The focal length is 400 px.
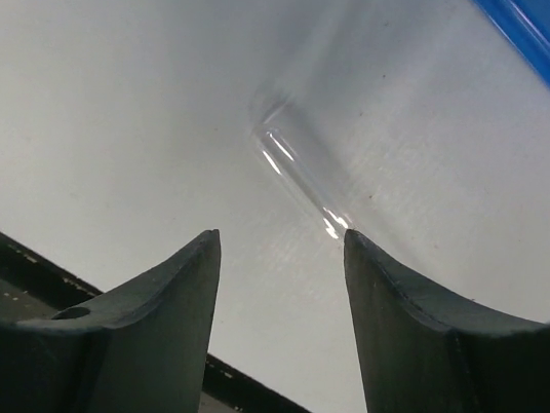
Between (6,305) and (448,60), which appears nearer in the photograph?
(448,60)

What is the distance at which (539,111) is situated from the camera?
7.35 inches

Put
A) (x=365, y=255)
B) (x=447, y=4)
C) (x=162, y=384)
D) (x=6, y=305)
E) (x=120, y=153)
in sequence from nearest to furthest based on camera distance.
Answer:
(x=162, y=384) → (x=365, y=255) → (x=447, y=4) → (x=120, y=153) → (x=6, y=305)

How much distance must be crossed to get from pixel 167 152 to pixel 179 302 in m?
0.124

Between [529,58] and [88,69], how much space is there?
0.202 meters

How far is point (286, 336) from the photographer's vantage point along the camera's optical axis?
23.8 cm

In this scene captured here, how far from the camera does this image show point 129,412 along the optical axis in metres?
0.070

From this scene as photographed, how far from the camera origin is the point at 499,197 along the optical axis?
0.664 feet

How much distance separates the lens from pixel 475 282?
0.220 metres

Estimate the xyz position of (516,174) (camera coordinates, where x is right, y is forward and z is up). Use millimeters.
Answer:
(122, 198, 16)

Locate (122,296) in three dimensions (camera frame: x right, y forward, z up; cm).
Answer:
(-3.3, 8.8, -1.9)

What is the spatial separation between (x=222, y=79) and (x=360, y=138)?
72mm

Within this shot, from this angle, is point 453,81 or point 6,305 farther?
point 6,305

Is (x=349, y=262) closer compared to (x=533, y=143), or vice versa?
(x=349, y=262)

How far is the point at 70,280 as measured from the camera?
0.232 m

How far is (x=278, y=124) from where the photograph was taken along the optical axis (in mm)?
195

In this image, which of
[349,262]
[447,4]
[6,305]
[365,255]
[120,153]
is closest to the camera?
[365,255]

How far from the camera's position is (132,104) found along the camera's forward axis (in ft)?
0.638

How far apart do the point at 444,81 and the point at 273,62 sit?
81 mm

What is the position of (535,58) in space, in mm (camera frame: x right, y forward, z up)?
(114, 169, 65)

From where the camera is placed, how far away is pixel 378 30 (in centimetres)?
17.8

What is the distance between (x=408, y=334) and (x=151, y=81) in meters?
0.166

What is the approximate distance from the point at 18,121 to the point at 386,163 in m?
0.185
